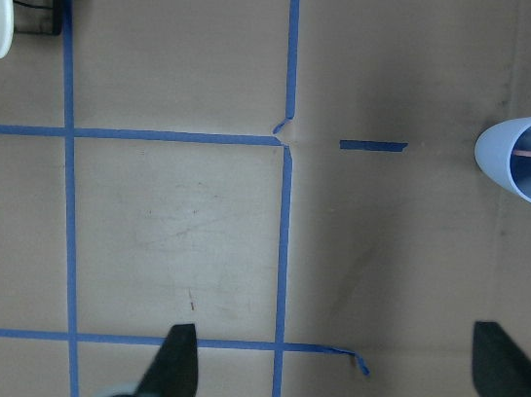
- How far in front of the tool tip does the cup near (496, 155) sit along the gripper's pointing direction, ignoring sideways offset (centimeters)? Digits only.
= 26.9
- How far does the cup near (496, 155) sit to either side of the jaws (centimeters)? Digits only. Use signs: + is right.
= 17.0
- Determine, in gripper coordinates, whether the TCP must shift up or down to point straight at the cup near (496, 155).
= up
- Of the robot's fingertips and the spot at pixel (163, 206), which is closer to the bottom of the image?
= the robot's fingertips
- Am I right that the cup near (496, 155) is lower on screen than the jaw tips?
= no
